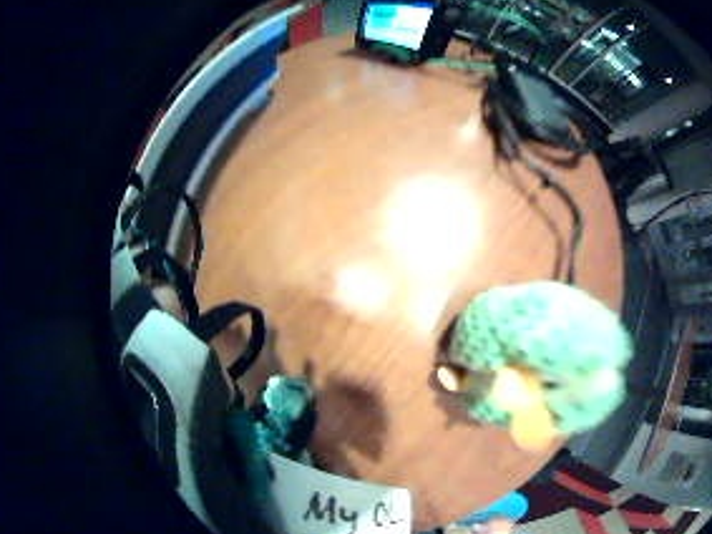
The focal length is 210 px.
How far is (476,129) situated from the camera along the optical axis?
5.88 inches

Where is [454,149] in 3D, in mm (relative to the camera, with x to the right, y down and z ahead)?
(76, -105, 147)

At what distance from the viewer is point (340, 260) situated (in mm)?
141

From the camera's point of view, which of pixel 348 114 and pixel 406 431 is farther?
pixel 348 114

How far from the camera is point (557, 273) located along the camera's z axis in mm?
112

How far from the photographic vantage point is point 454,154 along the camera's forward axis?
0.146m

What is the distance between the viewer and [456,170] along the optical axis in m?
0.143

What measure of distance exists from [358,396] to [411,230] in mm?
120

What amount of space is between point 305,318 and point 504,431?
0.572ft

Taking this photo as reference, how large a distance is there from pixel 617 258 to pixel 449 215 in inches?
9.13

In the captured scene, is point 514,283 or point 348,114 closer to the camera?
point 514,283

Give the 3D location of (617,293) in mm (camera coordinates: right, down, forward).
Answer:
(280, 30, 89)

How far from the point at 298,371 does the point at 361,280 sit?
78mm

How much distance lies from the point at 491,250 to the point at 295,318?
0.488ft

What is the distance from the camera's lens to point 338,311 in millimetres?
136

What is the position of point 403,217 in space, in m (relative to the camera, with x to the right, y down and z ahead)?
(0.032, -0.035, 0.141)

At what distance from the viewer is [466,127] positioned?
0.496 feet

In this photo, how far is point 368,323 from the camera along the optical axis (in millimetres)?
131

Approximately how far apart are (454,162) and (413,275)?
0.103 meters

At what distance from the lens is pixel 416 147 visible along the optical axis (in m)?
0.151
